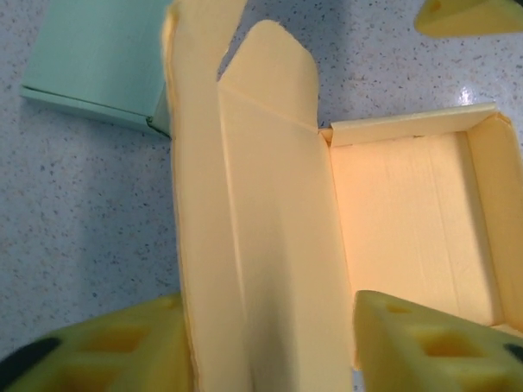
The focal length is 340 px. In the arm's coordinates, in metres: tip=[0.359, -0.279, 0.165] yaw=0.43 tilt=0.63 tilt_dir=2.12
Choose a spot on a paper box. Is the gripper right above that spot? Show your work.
Paper box: pixel (409, 206)
Going straight down, the gripper lands at: (301, 264)
Error right in the picture ≈ 0.077 m
Error up in the picture ≈ 0.041 m
Picture right, in the arm's axes = (cos(yaw), sin(yaw)) = (cos(0.43), sin(0.43)) = (0.909, 0.417)
Picture up, in the arm's axes = (-sin(yaw), cos(yaw)) = (-0.417, 0.909)
Move = error right × picture right + error up × picture up = 0.077 × (0.909, 0.417) + 0.041 × (-0.417, 0.909) = (0.053, 0.069) m
New position = tip + move = (0.359, -0.279) + (0.053, 0.069) = (0.412, -0.210) m
Distance to move = √(0.053² + 0.069²) = 0.087 m
Lined up (within 0.02 m)? 0.087 ≥ 0.02, so no
